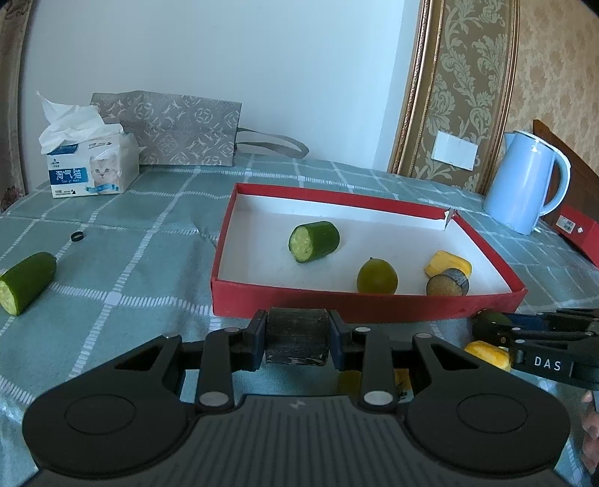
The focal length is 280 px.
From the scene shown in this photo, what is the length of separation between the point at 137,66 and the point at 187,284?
0.746 meters

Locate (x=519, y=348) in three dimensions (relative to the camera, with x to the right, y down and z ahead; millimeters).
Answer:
(153, 69, 138)

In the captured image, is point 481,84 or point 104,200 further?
point 481,84

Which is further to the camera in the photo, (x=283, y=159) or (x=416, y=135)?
(x=416, y=135)

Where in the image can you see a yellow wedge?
(448, 263)

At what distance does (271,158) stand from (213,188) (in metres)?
0.228

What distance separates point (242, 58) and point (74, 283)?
0.695 metres

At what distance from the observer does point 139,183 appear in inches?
14.77

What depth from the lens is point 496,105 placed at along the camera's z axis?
25.64 inches

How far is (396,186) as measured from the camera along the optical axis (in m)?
0.566

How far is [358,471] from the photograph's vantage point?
0.038 meters

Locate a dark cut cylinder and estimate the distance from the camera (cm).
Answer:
[447,286], 22.1 cm

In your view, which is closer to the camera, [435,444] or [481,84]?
[435,444]

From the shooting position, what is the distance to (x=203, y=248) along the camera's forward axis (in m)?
0.260

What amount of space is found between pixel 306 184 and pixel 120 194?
0.296 m

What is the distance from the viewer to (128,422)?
45 mm

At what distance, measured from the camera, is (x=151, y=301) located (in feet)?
0.625

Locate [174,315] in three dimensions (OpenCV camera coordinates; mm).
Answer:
(-88, 47, 184)

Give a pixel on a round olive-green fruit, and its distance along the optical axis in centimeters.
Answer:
[376, 276], 21.6 centimeters

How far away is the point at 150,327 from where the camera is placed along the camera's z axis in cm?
17.0
